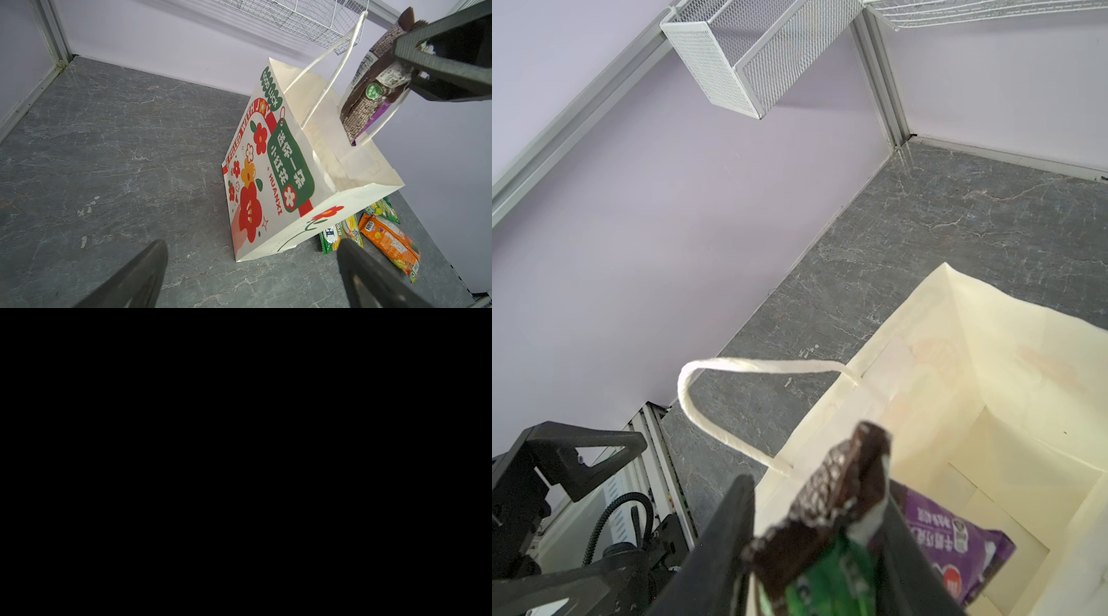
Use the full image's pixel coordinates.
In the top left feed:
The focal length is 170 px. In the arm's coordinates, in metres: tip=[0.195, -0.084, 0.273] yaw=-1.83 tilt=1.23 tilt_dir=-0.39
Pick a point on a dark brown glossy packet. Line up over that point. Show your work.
Dark brown glossy packet: at (373, 106)
Where the gripper would land: (188, 298)
Gap right in the image ~ 0.133 m
Gap up in the image ~ 0.138 m
Image right, in the arm's axes = (cos(yaw), sin(yaw)) = (cos(-1.83), sin(-1.83)) = (-0.256, -0.967)
Image up, in the arm's axes = (-sin(yaw), cos(yaw)) = (0.967, -0.256)
Move = gap right * image right + gap up * image up = 0.133 * (-0.256, -0.967) + 0.138 * (0.967, -0.256) = (0.099, -0.164) m
Goal = tip + move = (0.195, -0.084) + (0.099, -0.164) = (0.294, -0.248) m
Distance to move = sqrt(0.099**2 + (-0.164)**2) = 0.192 m
Lined up before moving (within 0.02 m)? 0.192 >= 0.02, so no
